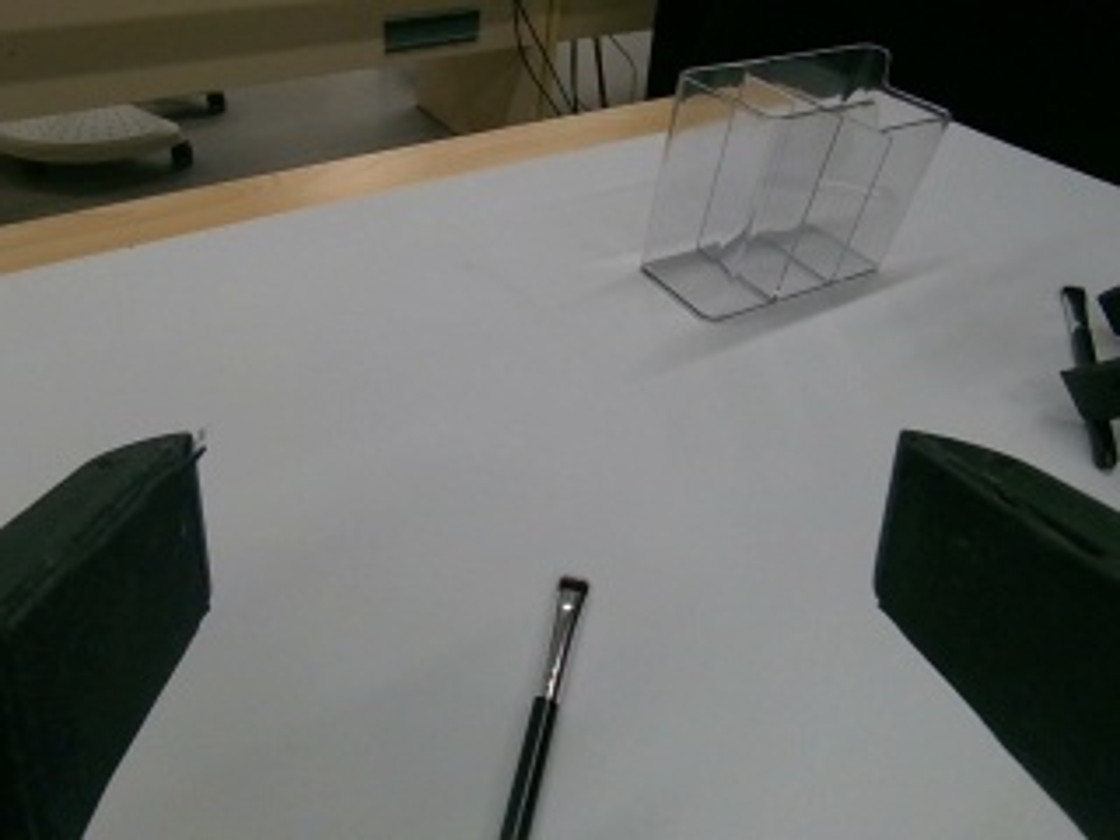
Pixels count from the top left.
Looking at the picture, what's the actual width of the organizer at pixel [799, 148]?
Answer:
13.4 cm or so.
